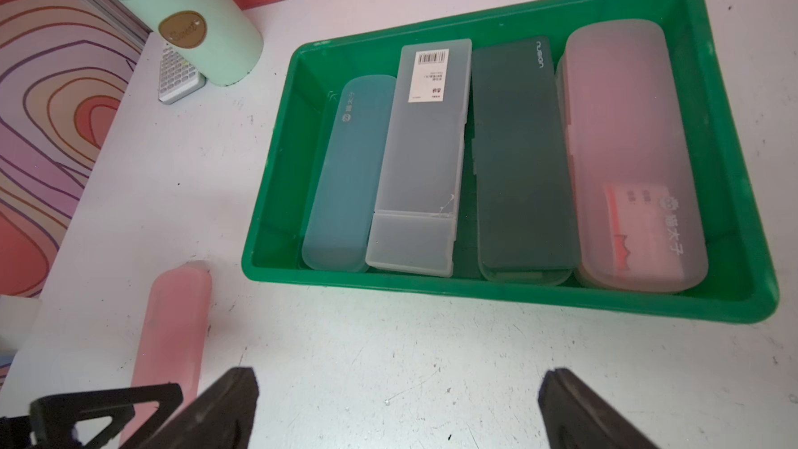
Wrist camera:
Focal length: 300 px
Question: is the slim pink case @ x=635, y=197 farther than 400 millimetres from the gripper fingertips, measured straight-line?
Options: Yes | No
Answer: No

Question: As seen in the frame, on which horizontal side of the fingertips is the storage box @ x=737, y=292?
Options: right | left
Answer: right

